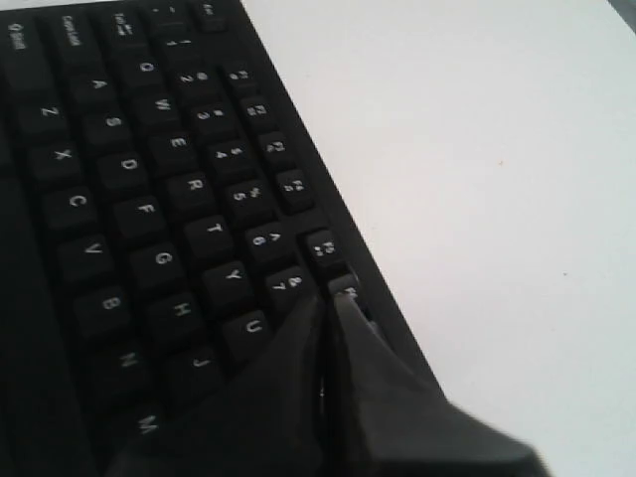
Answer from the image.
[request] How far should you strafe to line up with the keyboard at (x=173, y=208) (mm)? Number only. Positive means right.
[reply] -51
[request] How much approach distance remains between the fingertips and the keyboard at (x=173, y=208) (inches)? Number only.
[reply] 2.5
